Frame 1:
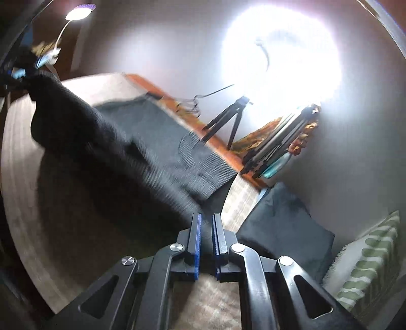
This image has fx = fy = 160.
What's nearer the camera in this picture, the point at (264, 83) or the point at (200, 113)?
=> the point at (264, 83)
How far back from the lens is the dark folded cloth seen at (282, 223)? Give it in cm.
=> 31.5 cm
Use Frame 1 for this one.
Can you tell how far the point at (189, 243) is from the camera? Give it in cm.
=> 8.2 cm
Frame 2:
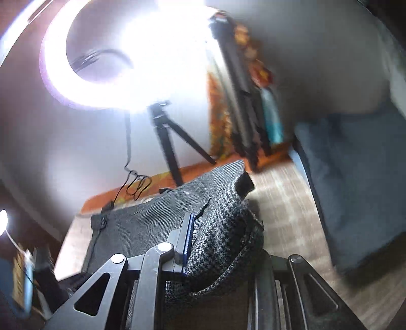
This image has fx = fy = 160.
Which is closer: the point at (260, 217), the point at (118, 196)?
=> the point at (260, 217)
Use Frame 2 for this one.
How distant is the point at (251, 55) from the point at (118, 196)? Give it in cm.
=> 47.3 cm
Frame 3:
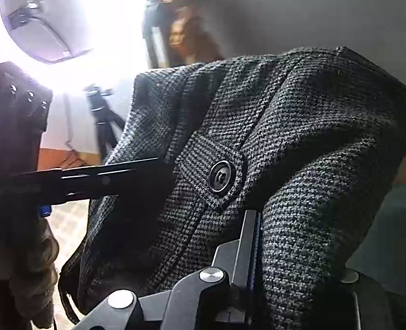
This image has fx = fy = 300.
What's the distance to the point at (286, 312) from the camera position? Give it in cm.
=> 7.4 cm
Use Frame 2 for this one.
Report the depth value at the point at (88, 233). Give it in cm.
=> 33.5 cm
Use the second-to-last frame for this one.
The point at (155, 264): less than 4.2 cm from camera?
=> nope
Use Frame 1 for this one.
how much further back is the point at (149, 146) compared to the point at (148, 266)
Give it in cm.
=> 24.6 cm
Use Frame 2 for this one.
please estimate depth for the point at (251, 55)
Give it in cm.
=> 16.7 cm
